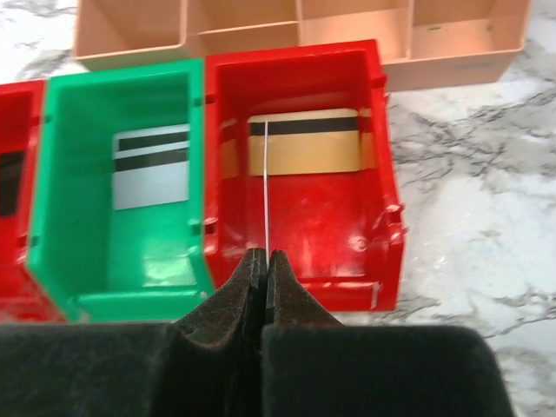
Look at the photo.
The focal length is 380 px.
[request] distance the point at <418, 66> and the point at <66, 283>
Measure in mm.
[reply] 306 mm
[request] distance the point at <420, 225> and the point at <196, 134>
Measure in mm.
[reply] 182 mm
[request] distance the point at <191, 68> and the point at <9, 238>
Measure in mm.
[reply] 233 mm
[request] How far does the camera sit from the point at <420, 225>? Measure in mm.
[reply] 293 mm
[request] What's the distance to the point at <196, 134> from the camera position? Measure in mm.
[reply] 251 mm
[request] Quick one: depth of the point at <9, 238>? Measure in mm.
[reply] 338 mm
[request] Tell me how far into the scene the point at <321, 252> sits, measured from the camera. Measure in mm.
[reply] 297 mm
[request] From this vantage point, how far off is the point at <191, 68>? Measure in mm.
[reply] 263 mm
